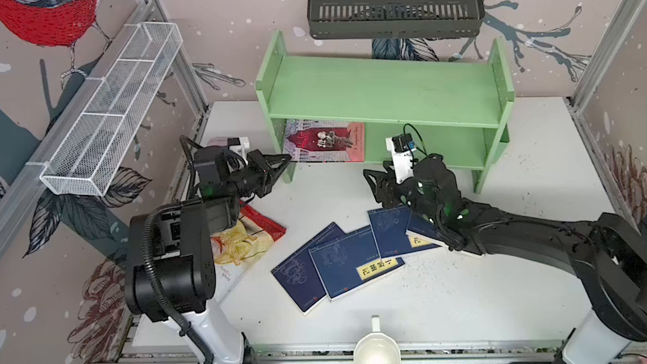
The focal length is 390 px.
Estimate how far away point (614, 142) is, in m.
1.097
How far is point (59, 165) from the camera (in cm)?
66.9
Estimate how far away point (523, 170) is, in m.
1.069
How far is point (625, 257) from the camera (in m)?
0.511
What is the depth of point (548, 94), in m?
1.245
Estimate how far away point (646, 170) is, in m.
0.959
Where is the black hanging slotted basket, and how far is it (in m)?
(337, 8), 0.953 m
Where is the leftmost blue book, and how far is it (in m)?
(297, 275), 0.876 m
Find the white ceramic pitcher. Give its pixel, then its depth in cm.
(377, 353), 76.6 cm
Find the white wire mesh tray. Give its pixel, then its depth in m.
(97, 137), 0.744 m
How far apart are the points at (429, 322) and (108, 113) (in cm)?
78.1
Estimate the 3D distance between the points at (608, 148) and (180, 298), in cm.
111.6
